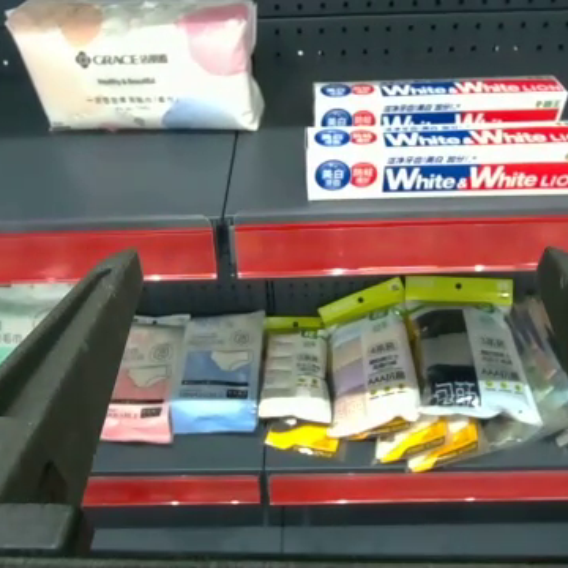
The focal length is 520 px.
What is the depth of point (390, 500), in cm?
68.8
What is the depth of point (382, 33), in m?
0.57
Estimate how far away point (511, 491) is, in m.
0.69
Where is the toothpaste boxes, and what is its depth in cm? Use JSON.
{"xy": [453, 160], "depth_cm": 35.3}
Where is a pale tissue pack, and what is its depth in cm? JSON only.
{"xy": [134, 63], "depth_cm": 42.2}
